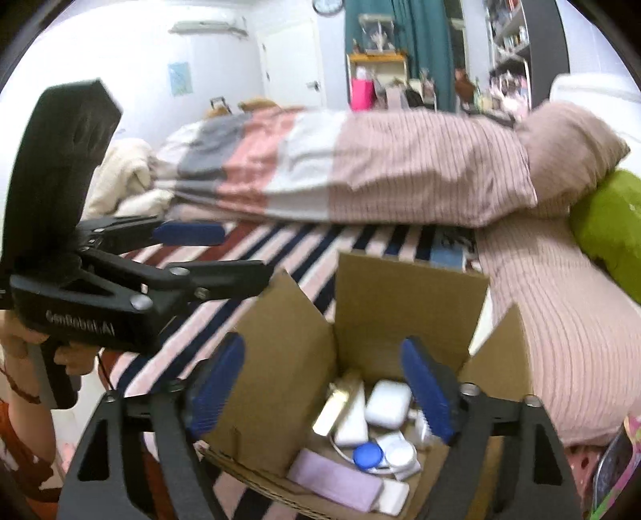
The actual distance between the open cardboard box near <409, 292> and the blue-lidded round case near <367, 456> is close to 6 inches.
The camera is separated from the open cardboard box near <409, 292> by 7 inches.
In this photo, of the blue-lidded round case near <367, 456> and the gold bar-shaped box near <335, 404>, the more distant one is the gold bar-shaped box.
